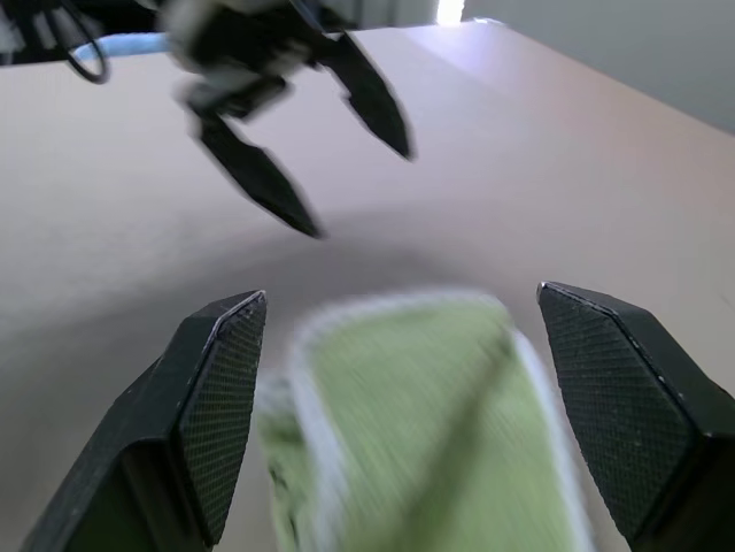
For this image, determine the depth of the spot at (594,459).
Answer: 7.8 cm.
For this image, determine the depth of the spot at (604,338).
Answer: 7.7 cm.
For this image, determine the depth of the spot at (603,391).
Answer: 7.5 cm.
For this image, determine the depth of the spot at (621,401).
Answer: 7.0 cm.
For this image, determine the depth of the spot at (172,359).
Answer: 6.9 cm.
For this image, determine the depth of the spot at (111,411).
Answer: 6.3 cm.
